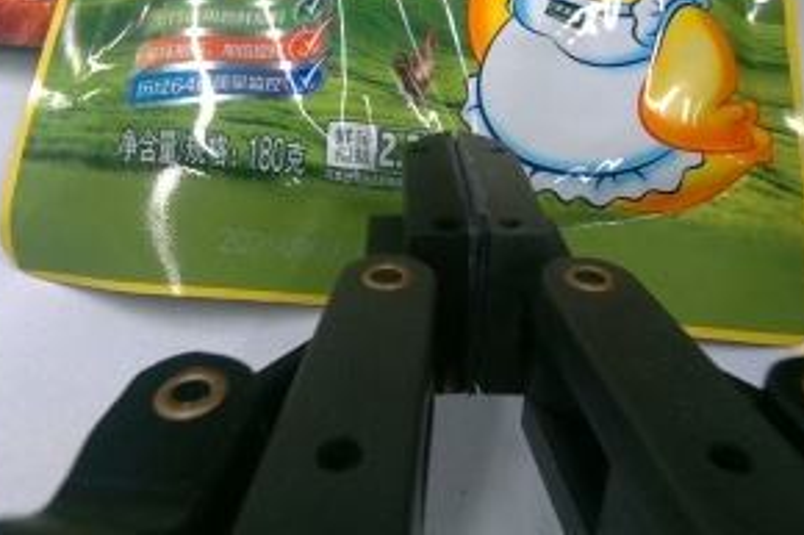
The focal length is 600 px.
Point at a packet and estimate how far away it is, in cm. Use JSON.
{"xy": [544, 9], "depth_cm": 11.4}
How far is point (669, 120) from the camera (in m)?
0.11
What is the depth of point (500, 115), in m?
0.11
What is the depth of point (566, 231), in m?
0.11
